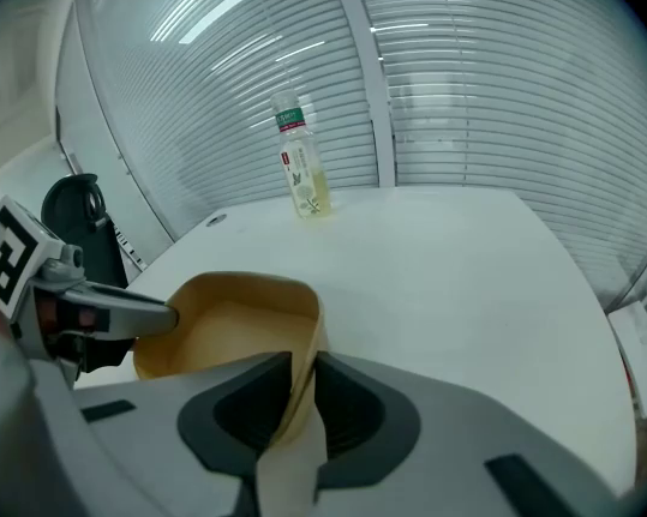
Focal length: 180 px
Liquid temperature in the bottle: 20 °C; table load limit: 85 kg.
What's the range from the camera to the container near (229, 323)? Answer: 16.0 cm
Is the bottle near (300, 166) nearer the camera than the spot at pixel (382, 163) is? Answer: yes
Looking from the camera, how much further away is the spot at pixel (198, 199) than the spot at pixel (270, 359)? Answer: 48.9 cm
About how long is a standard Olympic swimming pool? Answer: A standard Olympic swimming pool is 50 metres long.
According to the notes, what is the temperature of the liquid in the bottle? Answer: The liquid in the bottle is at 20 °C.
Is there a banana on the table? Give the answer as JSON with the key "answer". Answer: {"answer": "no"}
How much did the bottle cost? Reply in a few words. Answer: Can't tell from the photo.
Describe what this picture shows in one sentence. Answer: A gripper holds the edge of a tan, open-topped container over a white table, with a clear bottle standing near the far edge in front of closed blinds.
